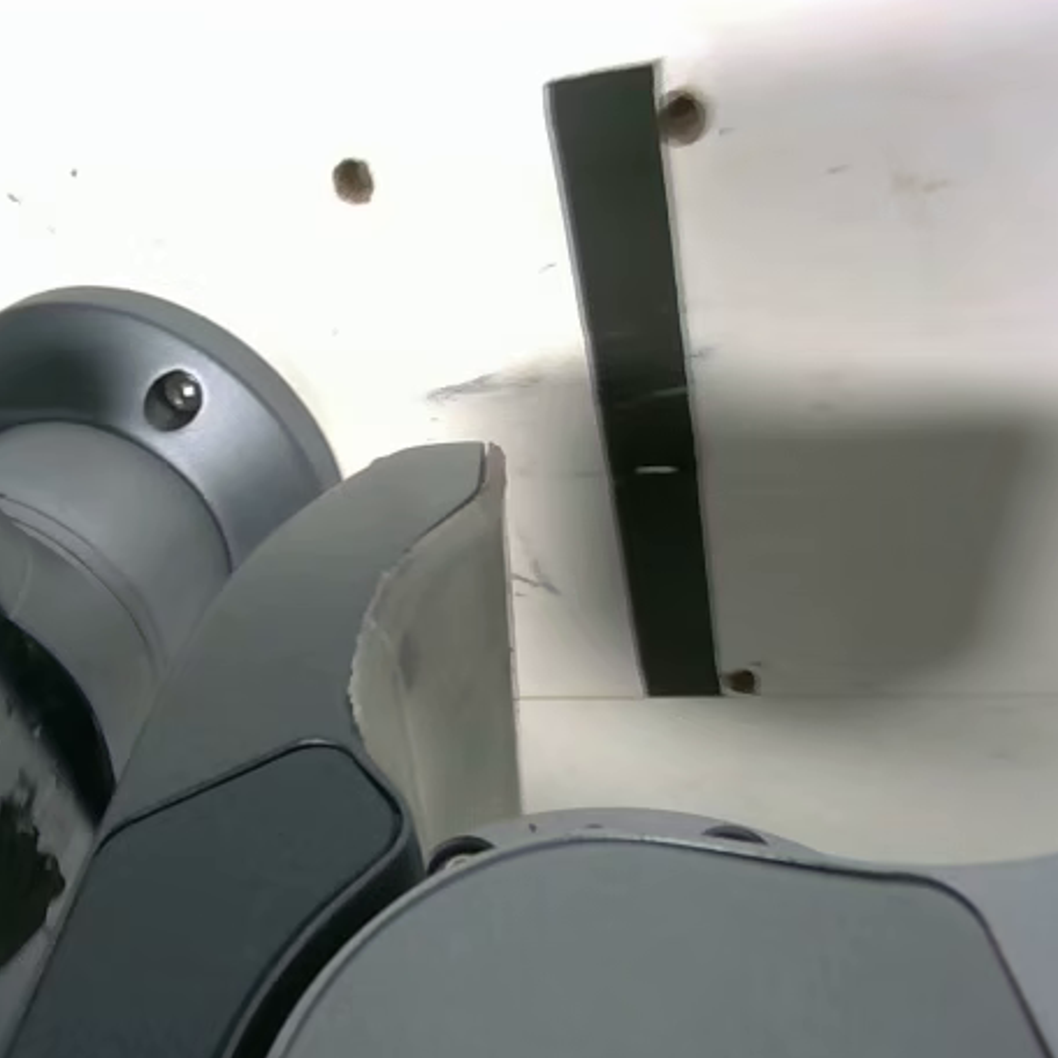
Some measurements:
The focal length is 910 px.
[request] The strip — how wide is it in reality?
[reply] The estimated width of the strip is 0.02 metres.
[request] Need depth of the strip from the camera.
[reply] The distance between the lens and the strip is 0.19 metres.
